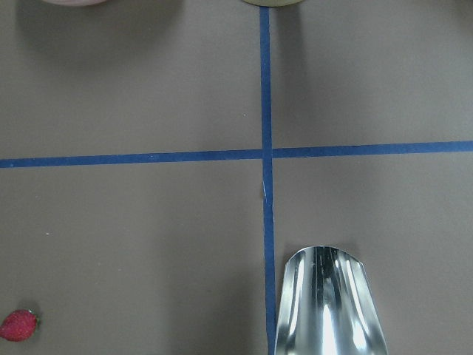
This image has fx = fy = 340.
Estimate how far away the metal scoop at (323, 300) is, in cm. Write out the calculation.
True size ≈ 8.2 cm
Endpoints: (281, 300), (372, 300)
Apparent size = 372 - 281 = 91 px
Distance from the camera = focal length * true size / apparent size = 340 * 8.2 / 91 = 30.6 cm
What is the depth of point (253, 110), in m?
0.357
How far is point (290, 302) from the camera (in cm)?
31.9
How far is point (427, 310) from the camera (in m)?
0.321
